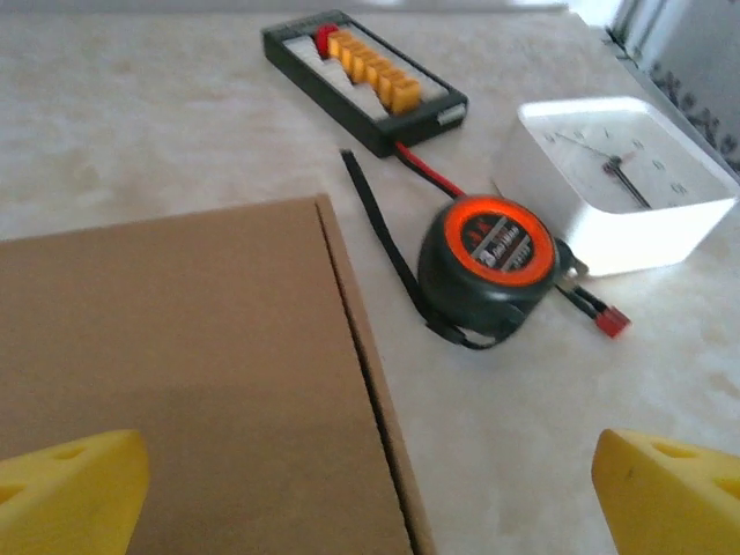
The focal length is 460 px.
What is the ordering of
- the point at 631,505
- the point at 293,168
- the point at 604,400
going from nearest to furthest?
the point at 631,505 < the point at 604,400 < the point at 293,168

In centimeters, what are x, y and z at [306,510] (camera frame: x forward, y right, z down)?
(10.5, -1.5, 5.3)

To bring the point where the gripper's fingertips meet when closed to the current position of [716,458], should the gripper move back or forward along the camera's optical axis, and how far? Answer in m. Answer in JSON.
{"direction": "back", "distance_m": 0.018}

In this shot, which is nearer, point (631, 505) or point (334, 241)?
point (631, 505)

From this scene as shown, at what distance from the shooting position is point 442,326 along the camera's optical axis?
188 millimetres

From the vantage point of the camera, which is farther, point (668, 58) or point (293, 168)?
point (668, 58)

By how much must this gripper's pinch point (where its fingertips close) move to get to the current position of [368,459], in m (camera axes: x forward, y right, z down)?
(0.020, -0.001, 0.009)

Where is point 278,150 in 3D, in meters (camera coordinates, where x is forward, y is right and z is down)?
(0.265, -0.054, -0.077)

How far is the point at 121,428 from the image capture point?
0.114 m

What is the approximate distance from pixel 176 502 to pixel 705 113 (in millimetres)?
452

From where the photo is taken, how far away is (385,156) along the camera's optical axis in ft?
0.856

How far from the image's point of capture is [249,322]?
135 millimetres

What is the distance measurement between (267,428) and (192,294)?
0.164 feet

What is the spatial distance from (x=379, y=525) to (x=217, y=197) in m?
0.187

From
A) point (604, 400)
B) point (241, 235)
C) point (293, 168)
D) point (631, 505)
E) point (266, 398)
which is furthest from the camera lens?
point (293, 168)

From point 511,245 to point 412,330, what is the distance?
0.178 feet

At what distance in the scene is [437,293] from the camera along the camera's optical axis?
0.602 feet

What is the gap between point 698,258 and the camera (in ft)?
0.756

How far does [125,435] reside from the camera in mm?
86

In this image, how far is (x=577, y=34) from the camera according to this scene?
383 millimetres

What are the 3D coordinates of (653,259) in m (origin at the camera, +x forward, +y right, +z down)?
(0.213, 0.134, -0.011)

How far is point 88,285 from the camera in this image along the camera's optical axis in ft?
0.458

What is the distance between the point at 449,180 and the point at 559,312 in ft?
0.310

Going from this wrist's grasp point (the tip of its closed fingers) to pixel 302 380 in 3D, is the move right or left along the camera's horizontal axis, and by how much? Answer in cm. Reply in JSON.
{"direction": "left", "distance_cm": 1.9}

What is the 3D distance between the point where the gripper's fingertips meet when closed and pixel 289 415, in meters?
0.033

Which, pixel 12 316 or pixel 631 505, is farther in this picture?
pixel 12 316

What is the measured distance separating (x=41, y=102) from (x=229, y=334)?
257mm
